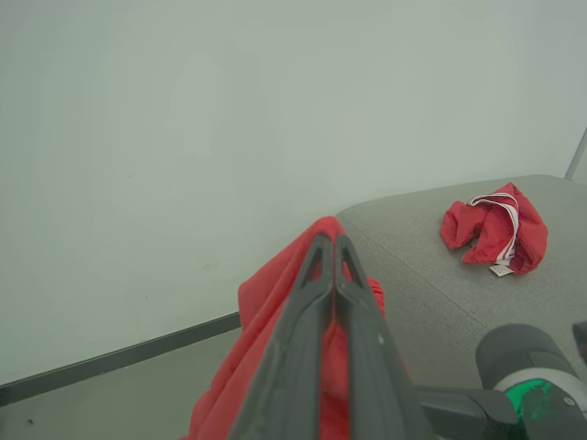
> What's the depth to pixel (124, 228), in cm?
around 55.8 cm
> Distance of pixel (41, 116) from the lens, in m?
around 0.446 m
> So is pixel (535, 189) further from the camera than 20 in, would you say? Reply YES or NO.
YES
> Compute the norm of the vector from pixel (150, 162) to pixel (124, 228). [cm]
around 13.0 cm
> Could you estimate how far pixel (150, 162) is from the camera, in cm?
around 53.4 cm
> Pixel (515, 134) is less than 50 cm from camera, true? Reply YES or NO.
NO
